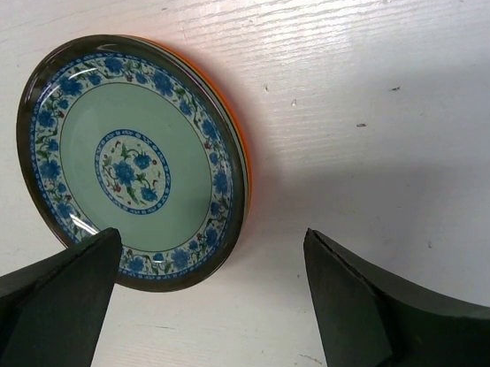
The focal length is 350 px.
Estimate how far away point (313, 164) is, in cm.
18.5
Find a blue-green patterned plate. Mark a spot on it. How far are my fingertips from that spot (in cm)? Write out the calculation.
Where the fingertips would meet: pixel (211, 237), depth ≈ 14.9 cm
Blue-green patterned plate: pixel (129, 147), depth ≈ 20.2 cm
Forward = object depth - fingertip depth = 20.2 - 14.9 = 5.3 cm
Right of the fingertips ≈ -5.0 cm
Down from the fingertips ≈ -4.7 cm
Total distance = sqrt(forward^2 + right^2 + down^2) = sqrt(5.3^2 + (-5.0)^2 + (-4.7)^2) = 8.7 cm
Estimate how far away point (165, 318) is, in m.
0.270
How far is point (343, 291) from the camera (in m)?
0.102
